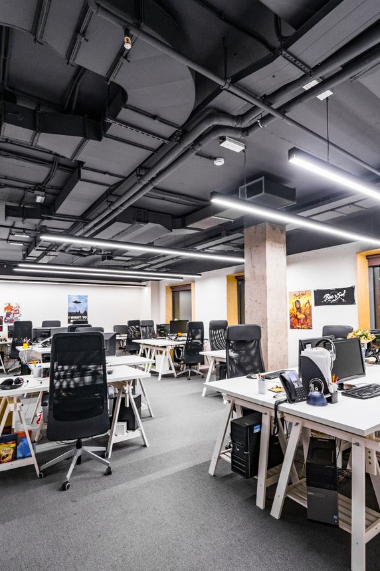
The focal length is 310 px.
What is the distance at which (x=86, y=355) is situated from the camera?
290 cm

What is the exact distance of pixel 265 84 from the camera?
8.71ft

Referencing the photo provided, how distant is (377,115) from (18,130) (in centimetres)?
379

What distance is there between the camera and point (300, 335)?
7.12 metres

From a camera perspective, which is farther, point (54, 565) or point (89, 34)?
point (89, 34)

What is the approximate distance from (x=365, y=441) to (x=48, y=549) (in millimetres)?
2127

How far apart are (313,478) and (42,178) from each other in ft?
17.6

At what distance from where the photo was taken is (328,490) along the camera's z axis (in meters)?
1.96

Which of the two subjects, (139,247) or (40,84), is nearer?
(40,84)

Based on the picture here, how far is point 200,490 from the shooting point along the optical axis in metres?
2.59

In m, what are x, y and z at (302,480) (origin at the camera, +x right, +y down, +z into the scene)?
(0.93, 1.61, 2.45)

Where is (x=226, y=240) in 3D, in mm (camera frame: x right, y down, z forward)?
(931, -1097, 7832)

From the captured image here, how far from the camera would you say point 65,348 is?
2.87 meters

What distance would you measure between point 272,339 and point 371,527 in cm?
409

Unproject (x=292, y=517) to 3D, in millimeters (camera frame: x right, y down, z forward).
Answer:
(764, 1723, 2199)

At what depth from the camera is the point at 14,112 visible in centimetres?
331

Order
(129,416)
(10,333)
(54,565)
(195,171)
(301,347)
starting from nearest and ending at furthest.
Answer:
(54,565) < (301,347) < (129,416) < (195,171) < (10,333)

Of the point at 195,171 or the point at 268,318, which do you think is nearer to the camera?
the point at 195,171

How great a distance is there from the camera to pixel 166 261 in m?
11.2

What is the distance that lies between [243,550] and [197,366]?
630 cm

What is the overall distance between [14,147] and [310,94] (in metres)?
3.63

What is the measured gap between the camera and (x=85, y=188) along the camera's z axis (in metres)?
4.84

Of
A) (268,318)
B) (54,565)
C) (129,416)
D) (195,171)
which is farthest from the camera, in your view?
(268,318)
